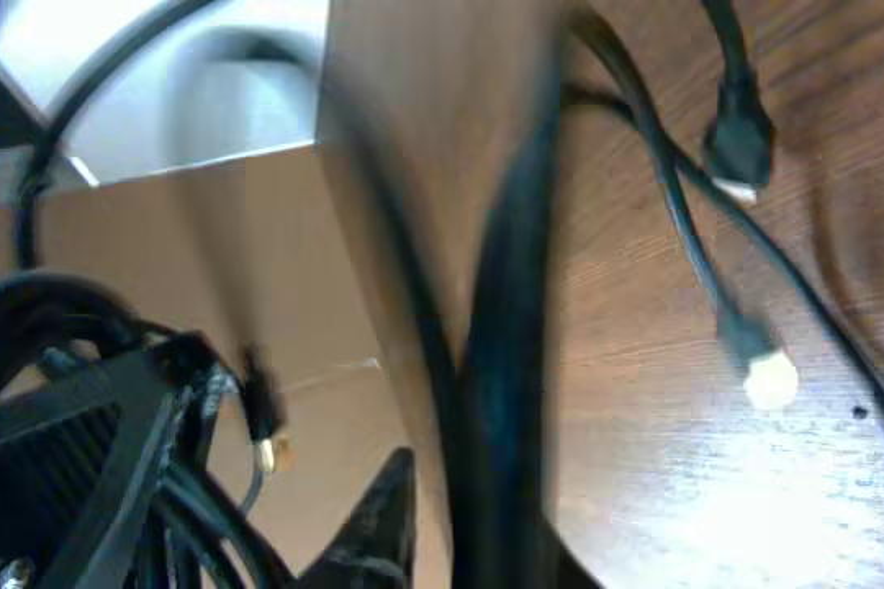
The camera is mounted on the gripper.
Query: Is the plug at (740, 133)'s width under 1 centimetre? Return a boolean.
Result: false
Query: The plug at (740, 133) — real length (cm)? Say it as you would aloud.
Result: four centimetres
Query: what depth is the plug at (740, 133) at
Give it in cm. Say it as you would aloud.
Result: nineteen centimetres
